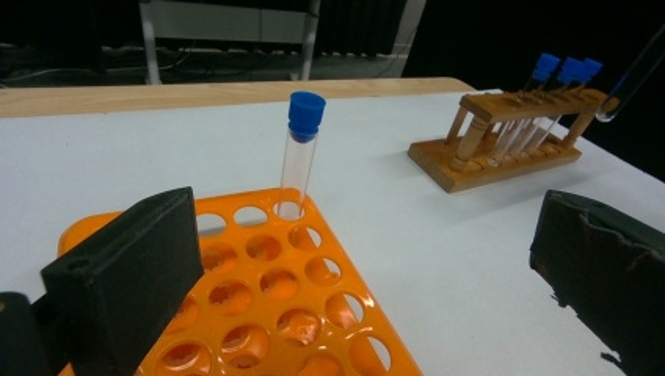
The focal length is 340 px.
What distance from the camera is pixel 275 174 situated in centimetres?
29.5

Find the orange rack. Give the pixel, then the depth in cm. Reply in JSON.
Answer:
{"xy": [275, 289], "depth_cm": 16.5}

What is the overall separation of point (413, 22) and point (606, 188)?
2.67 meters

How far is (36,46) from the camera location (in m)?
1.45

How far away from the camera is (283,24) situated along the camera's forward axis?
170.2 cm

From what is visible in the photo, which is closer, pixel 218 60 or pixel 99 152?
pixel 99 152

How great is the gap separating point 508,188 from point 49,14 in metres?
1.75

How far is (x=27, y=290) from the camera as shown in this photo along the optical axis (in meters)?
0.18

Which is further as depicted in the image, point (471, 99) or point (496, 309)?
point (471, 99)

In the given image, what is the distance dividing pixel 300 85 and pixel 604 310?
1.569ft

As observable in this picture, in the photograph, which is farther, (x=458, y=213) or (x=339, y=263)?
(x=458, y=213)

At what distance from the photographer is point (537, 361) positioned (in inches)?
8.19

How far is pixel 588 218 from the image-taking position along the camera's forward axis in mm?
70

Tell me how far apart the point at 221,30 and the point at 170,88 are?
136.7cm

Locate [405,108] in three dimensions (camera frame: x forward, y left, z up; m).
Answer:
(0.460, -0.098, 0.108)

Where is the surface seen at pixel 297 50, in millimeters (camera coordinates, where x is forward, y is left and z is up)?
(2315, 241, 941)

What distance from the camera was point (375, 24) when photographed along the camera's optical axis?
8.085ft

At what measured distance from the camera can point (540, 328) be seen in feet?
0.75
